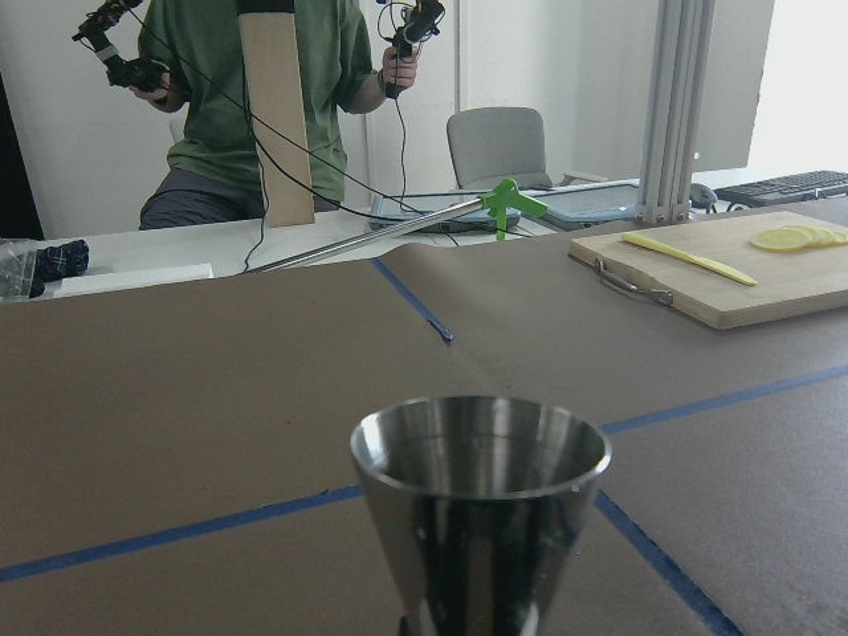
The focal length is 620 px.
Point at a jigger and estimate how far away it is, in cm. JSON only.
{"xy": [480, 501], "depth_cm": 15.5}
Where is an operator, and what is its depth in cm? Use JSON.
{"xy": [212, 100], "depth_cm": 144.5}
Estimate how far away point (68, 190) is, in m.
2.198
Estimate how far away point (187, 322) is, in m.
0.555
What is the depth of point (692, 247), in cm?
66.5
